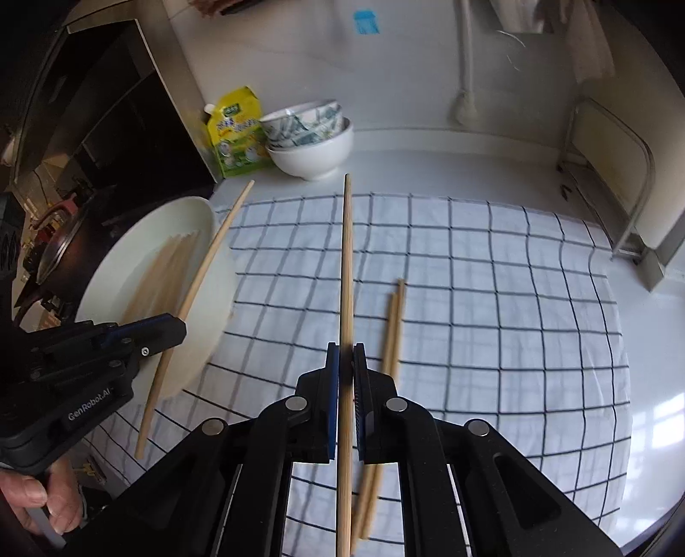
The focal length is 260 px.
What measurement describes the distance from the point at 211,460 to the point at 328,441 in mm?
34

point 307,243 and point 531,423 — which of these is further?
point 307,243

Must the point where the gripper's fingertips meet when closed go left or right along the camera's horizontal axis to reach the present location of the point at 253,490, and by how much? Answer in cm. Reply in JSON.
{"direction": "left", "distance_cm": 2.1}

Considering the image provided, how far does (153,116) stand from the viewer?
0.308 meters

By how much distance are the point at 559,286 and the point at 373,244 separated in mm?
217

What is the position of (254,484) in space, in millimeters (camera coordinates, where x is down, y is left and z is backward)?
(44, 20, -46)

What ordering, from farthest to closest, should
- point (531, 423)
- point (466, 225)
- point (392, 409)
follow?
point (466, 225) > point (531, 423) > point (392, 409)

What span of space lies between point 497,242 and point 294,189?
0.304m

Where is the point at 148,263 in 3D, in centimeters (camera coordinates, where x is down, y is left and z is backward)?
(-4.5, 31.1, -33.3)

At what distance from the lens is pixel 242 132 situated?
0.402 meters

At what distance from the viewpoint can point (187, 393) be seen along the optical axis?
0.752ft

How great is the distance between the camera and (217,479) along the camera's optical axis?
0.049 m

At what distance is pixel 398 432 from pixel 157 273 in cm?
37.6

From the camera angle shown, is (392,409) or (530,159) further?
(530,159)

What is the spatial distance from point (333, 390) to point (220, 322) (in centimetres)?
19.6

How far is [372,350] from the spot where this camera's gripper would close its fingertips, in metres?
0.098

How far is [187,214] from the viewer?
1.040ft

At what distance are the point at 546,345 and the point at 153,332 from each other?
0.308m

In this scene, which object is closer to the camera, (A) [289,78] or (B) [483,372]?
(B) [483,372]

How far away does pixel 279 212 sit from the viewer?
0.338 m

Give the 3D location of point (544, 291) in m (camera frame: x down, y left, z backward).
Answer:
(-0.001, -0.207, -0.213)

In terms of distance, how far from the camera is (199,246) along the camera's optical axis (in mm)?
316

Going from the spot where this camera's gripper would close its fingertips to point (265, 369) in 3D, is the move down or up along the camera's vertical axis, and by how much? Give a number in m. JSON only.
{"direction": "down", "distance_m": 0.036}

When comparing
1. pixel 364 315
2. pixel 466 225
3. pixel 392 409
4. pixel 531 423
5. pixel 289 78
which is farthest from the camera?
pixel 289 78

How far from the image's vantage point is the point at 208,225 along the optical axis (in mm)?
312

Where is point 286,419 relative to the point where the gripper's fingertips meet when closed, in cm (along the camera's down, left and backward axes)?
(0.1, 1.8, 5.9)

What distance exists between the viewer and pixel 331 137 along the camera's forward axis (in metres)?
0.311
